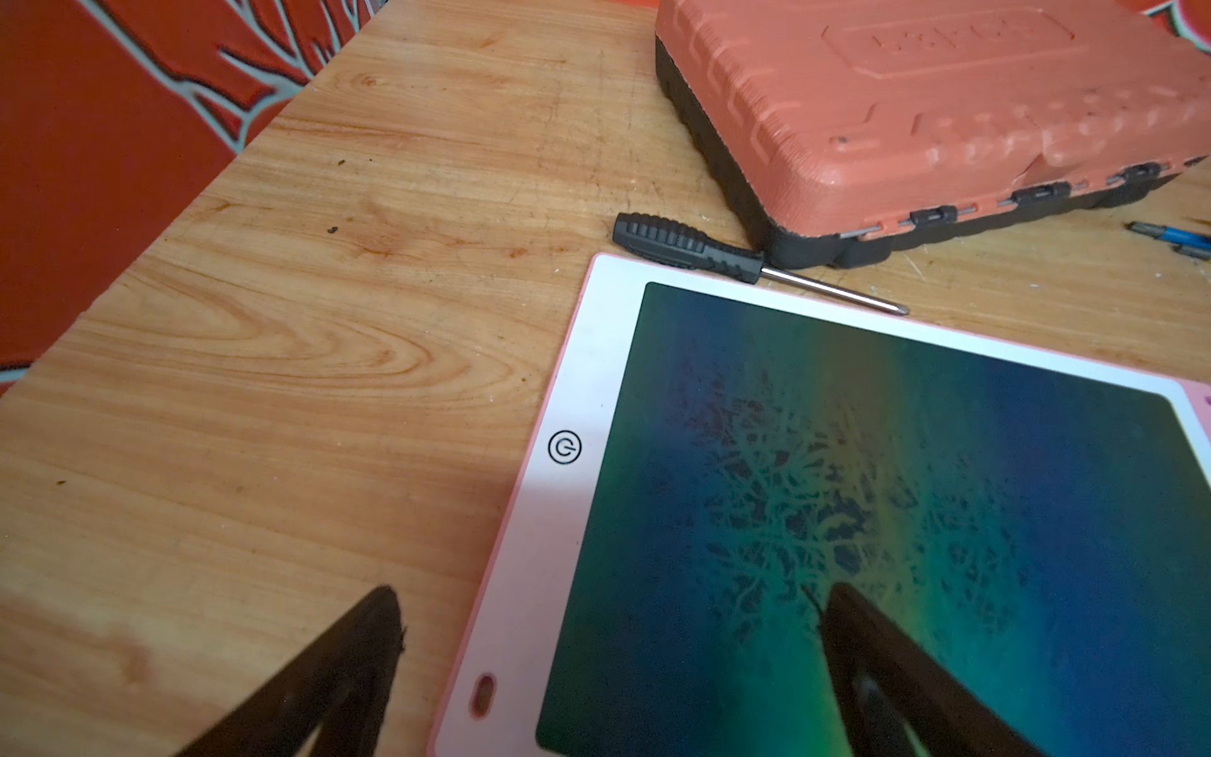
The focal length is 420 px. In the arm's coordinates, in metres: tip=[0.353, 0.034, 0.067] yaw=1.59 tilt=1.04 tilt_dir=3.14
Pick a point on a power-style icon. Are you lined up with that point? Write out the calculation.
Power-style icon: pixel (565, 443)
Spot straight below the gripper: (605, 622)
Offset right in the picture: about -0.015 m
Offset up in the picture: about 0.055 m
Picture right, in the arm's axes = (cos(yaw), sin(yaw)) = (cos(1.59), sin(1.59)) = (-0.019, 1.000)
Picture up, in the arm's axes = (-sin(yaw), cos(yaw)) = (-1.000, -0.019)
Move = offset right * picture right + offset up * picture up = -0.015 * (-0.019, 1.000) + 0.055 * (-1.000, -0.019) = (-0.055, -0.016) m
Goal = tip + move = (0.353, 0.034) + (-0.055, -0.016) = (0.298, 0.018) m
Distance to move = sqrt((-0.055)^2 + (-0.016)^2) = 0.057 m
Lined up (within 0.02 m)? 0.057 >= 0.02, so no
